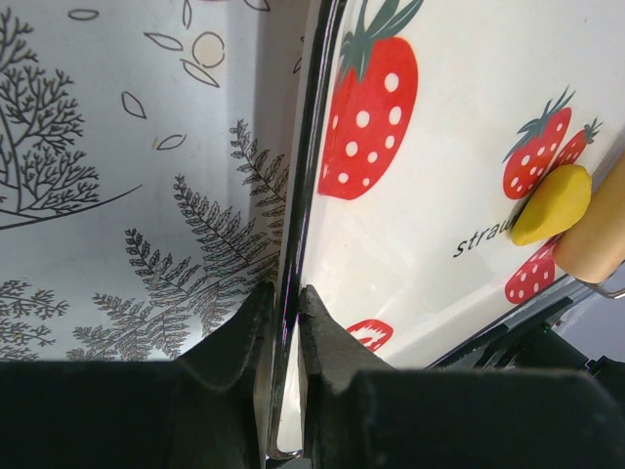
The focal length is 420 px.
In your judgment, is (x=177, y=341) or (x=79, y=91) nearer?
(x=79, y=91)

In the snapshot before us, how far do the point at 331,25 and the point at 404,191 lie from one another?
7.6 cm

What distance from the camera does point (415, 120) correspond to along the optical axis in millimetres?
139

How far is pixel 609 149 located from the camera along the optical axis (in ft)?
0.899

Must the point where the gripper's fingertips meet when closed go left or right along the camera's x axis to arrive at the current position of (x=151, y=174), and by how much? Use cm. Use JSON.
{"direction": "left", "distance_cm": 2.7}

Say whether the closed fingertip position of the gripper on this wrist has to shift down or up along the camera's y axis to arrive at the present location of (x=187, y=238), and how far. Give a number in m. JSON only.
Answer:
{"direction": "up", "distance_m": 0.019}

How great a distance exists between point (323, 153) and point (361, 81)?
2.2 cm

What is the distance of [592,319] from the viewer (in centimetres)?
75.6

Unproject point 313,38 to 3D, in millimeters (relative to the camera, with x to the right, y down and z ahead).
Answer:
(0, -46, 99)

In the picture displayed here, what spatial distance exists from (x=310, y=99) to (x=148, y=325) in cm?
8.1

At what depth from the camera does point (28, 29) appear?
2.59 inches

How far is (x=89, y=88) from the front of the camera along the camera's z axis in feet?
0.250

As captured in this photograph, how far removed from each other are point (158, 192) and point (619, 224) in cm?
29.0

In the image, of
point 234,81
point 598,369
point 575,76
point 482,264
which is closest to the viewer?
point 234,81

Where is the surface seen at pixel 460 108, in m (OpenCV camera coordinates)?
(0.052, -0.044, 0.150)

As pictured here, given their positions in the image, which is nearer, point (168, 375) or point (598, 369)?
point (168, 375)

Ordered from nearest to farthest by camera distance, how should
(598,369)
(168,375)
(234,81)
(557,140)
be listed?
(168,375), (234,81), (557,140), (598,369)

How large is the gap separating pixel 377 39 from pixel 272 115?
1.33 inches

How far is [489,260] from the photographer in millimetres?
268

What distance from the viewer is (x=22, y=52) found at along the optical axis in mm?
67

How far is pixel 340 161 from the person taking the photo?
129 millimetres

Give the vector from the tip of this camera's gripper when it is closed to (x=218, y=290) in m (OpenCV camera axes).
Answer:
(-0.020, -0.002, -0.015)

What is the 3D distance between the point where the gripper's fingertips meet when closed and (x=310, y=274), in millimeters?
13

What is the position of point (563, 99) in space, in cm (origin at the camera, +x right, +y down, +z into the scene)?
(11.2, -6.1, 19.4)

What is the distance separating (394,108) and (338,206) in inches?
1.39

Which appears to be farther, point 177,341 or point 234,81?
point 177,341

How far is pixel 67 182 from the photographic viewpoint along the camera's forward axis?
84 millimetres
